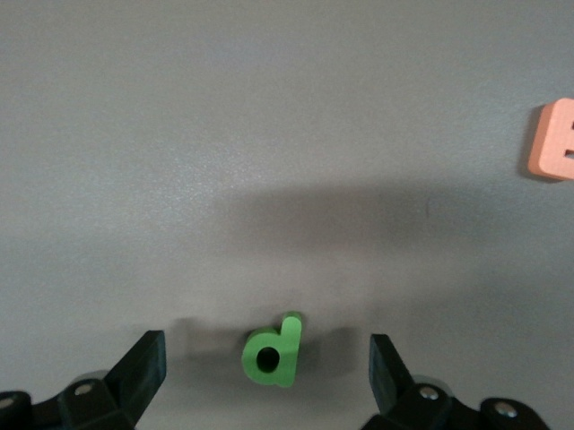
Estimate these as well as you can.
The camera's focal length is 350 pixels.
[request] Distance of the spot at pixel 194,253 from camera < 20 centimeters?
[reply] Yes
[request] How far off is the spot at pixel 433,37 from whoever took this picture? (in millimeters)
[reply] 149 millimeters
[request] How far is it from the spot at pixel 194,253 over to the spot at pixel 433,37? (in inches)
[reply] 5.6 inches
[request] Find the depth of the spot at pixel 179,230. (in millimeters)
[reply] 158 millimeters
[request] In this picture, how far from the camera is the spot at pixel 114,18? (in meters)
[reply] 0.153 meters
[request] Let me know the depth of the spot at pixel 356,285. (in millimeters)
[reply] 156 millimeters
